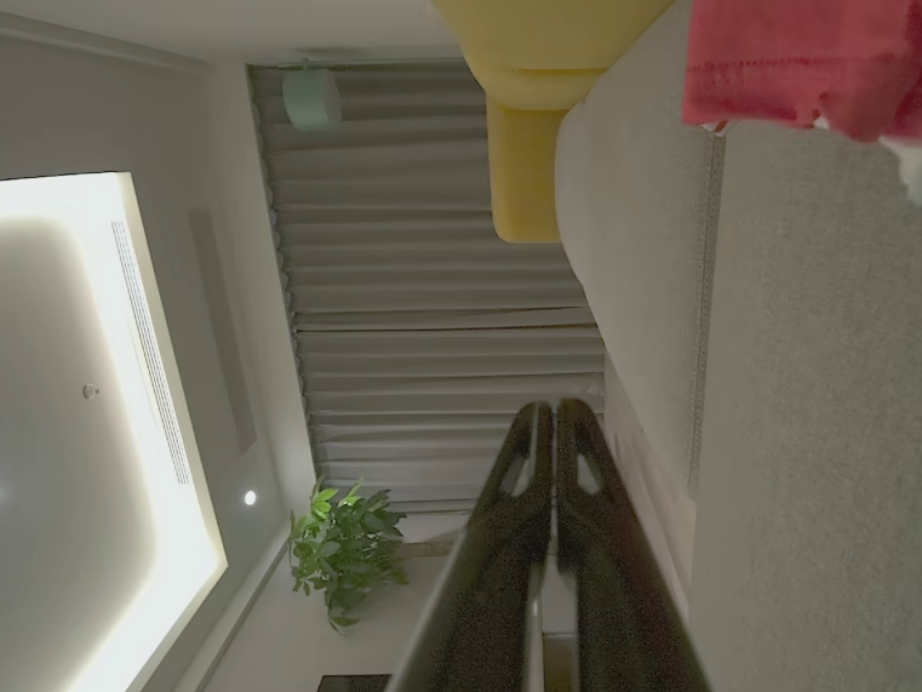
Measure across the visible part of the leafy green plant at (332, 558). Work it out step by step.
Physical span ≈ 73.9 cm
Edge pixels: (295, 589), (391, 511)
Span in pixels = √((391 − 295)² + (589 − 511)²) = 124 px
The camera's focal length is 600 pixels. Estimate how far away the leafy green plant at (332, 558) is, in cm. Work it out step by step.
Distance from the camera = focal length × physical span ÷ span in pixels = 600 × 73.9 ÷ 124 = 357.6 cm
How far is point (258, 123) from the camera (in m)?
3.458
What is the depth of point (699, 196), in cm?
55.1
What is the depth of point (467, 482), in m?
4.238
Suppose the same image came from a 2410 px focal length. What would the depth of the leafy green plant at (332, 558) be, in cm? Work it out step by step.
Distance from the camera = focal length × physical span ÷ span in pixels = 2410 × 73.9 ÷ 124 = 1436.3 cm
